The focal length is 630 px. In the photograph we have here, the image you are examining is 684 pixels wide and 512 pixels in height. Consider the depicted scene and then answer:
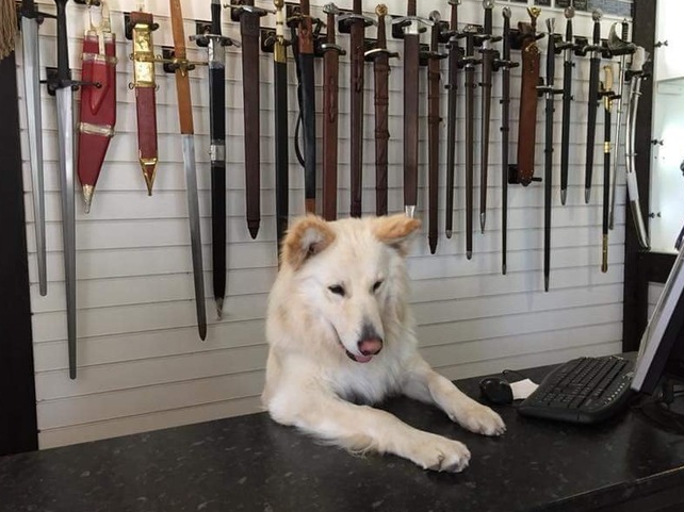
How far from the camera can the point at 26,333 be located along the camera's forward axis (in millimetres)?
2448

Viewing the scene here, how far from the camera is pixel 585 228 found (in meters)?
3.64

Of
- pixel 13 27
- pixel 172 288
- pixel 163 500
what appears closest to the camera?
pixel 163 500

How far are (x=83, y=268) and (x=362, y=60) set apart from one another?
1483 millimetres

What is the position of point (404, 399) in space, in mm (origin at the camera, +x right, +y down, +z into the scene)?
(164, 378, 1647)

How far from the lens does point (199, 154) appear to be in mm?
2675

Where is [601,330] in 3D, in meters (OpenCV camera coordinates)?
(1.57, 0.45, 3.77)

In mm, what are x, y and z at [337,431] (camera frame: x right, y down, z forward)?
(-10, 378, 1353)

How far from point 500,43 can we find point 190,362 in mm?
2226

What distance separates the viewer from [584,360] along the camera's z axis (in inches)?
68.6

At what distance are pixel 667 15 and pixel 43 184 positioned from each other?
3.45 metres

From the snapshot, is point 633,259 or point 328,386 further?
point 633,259

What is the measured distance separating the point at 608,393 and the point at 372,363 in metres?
0.57

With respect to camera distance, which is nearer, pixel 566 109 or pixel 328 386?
pixel 328 386

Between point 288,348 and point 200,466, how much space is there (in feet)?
1.58

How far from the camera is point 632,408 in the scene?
1452 millimetres

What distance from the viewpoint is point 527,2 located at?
131 inches

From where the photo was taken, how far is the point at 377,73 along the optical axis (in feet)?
9.40

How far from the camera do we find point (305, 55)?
8.82ft

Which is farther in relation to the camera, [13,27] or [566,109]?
[566,109]

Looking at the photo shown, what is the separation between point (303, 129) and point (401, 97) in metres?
0.59

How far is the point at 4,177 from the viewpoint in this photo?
7.75ft

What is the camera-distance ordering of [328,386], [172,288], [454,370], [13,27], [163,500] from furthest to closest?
1. [454,370]
2. [172,288]
3. [13,27]
4. [328,386]
5. [163,500]
